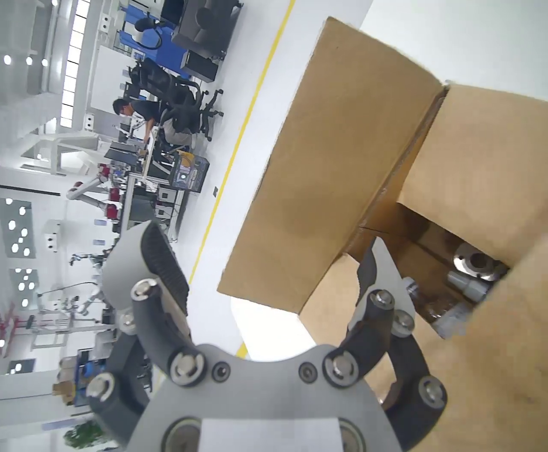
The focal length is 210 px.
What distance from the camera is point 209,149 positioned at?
106.25 inches

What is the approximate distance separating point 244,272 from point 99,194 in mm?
4426

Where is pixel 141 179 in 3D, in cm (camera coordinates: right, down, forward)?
(-173.5, -65.9, 276.1)

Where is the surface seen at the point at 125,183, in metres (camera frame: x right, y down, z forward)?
(-2.179, -0.663, 3.064)

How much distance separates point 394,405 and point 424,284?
11.77 inches

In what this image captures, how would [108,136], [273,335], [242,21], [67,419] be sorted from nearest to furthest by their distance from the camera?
[273,335] → [242,21] → [67,419] → [108,136]

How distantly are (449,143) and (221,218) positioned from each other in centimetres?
216.3

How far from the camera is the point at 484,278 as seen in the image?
0.219m

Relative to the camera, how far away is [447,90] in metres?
0.177

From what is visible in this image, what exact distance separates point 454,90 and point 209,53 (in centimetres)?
347.5

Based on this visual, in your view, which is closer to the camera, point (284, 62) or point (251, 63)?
point (284, 62)

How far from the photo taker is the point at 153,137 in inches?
103.38

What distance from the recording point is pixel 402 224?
0.268 metres

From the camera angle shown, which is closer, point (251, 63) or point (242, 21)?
point (251, 63)

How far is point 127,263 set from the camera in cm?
8.2

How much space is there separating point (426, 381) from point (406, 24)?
553 millimetres

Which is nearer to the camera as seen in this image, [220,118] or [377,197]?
[377,197]

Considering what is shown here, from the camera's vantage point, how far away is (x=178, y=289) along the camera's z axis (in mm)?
98

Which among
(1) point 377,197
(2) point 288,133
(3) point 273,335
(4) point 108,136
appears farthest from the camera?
(4) point 108,136

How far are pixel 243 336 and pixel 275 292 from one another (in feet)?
1.566

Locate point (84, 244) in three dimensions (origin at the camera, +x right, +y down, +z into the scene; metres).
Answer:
(-4.753, 0.459, 5.066)

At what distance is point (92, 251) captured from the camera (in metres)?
5.160

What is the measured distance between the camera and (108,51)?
162.74 inches
